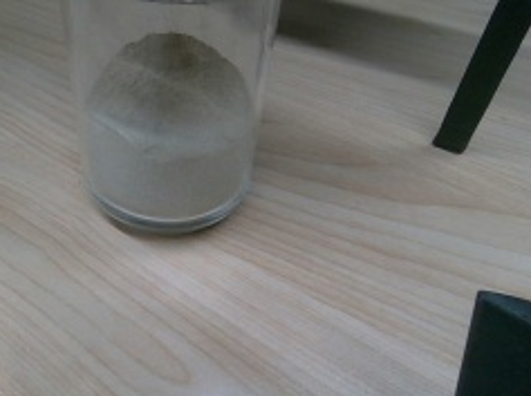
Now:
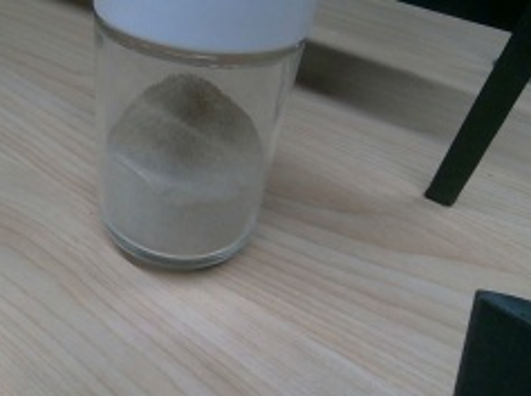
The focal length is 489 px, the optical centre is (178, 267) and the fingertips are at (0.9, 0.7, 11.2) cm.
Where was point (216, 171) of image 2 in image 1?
[202, 124]
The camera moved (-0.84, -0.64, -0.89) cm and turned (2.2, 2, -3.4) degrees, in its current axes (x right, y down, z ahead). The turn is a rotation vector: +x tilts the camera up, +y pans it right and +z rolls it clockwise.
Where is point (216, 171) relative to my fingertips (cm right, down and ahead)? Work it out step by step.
Same point in image 1: (202, 124)
Lens distortion: small
Corrected for the turn = (202, 124) rotated by (-2.2, -2, 3.4) degrees = (193, 145)
Disparity in y = 145 - 171 = -26 px
Pixels from centre = 145 - 267 = -122 px
Depth = (focal length * move down - pixels from centre * move ahead) / disparity = (489 * (-0.64) - (-122) * (-0.89)) / (-26) = (-312.96 - 108.58) / (-26) = -421.54 / (-26) = 16.2 cm
Right of the camera = (x - centre x) * depth / focal length = (216 - 178) * 16.2 / 489 = 1.3 cm
Down from the camera = (y - centre y) * depth / focal length = (171 - 267) * 16.2 / 489 = -3.2 cm
Offset = (right, down, depth) - fingertips = (1.3, -3.2, 16.2) - (0.9, 0.7, 11.2) = (0.4, -3.9, 5.0) cm
Would the fingertips close on that exact spot? no
